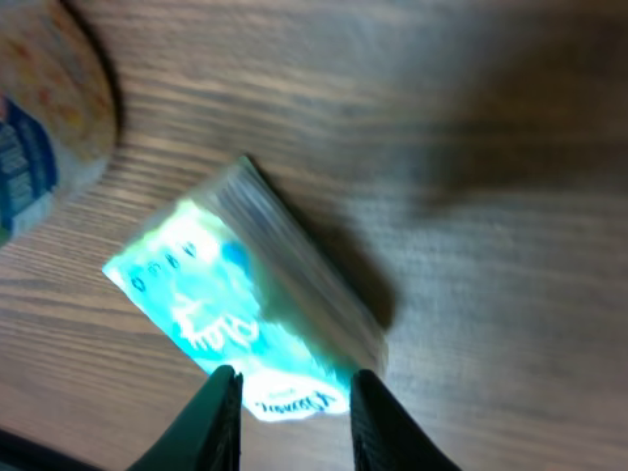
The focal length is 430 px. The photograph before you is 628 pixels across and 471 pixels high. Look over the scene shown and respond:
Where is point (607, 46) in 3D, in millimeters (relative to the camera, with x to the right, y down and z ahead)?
(52, -33, 75)

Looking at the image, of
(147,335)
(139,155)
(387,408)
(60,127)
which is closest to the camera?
(387,408)

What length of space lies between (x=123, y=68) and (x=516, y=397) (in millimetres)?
148

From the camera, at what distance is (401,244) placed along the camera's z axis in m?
0.113

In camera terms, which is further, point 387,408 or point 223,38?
point 223,38

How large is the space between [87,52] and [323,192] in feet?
0.222

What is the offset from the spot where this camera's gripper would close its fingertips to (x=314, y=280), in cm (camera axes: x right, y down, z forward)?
(0.2, -2.2, 2.1)

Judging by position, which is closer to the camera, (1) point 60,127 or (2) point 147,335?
(1) point 60,127

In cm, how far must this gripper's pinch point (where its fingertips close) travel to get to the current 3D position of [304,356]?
1.6

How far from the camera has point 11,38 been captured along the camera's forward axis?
8.6 cm

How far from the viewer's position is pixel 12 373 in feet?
0.854

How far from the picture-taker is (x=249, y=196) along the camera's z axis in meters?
0.110

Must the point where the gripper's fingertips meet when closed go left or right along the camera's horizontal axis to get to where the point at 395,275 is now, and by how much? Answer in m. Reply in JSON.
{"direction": "right", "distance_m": 0.025}

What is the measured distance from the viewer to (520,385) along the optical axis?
129mm

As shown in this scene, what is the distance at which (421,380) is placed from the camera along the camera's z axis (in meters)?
0.142

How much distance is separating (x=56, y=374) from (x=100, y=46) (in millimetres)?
206

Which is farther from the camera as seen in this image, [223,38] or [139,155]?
[139,155]

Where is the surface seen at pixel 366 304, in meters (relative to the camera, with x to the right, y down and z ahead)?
(0.016, 0.021, 0.130)

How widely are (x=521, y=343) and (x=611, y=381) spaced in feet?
0.085

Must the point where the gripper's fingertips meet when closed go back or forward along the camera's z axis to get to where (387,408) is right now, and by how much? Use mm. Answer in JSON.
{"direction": "back", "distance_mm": 24}

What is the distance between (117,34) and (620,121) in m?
0.113

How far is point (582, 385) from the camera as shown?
0.121 metres

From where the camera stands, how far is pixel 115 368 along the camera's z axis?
0.688 ft

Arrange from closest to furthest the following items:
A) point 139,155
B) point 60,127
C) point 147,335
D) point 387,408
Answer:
point 387,408
point 60,127
point 139,155
point 147,335

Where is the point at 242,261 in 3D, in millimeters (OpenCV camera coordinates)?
(-17, 6, 104)

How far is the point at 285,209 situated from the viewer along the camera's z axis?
117 millimetres

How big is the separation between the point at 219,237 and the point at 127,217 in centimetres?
5.7
